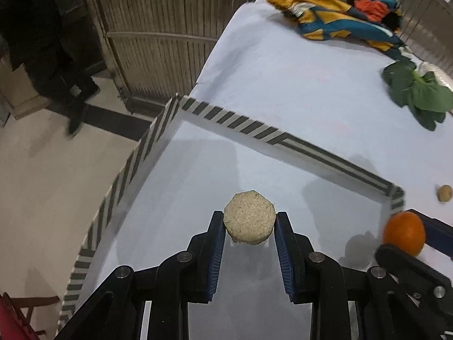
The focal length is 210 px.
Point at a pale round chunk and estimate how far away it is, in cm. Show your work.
Pixel: (248, 216)
Endpoints: (245, 242), (253, 190)
Span in pixels = sqrt((253 - 245)^2 + (242 - 190)^2) = 53 px
True span ≈ 3.0 cm
Distance = focal length * true span / span in pixels = 210 * 3.0 / 53 = 11.9 cm
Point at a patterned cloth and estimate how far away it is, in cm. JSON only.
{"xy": [323, 17], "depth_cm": 25.8}
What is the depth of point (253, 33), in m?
0.282
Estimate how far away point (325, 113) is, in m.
0.221
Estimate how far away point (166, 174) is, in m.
0.170
